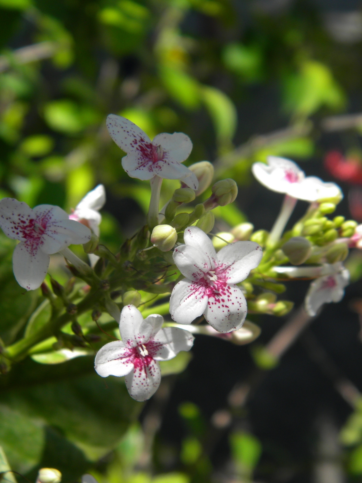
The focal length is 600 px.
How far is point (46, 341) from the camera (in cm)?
18.5
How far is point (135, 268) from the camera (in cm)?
16.8
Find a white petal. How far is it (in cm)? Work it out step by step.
Pixel: (227, 310)
Endpoints: (214, 328), (240, 289)
Size in the image = sqrt((240 - 214)^2 + (328 - 289)^2) = 47 px
Physical size ≈ 1.2 cm
Distance = focal length * physical size / size in the image = 600 * 1.2 / 47 = 15.3 cm
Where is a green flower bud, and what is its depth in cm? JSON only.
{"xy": [202, 175], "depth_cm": 19.1}
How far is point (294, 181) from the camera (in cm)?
20.2
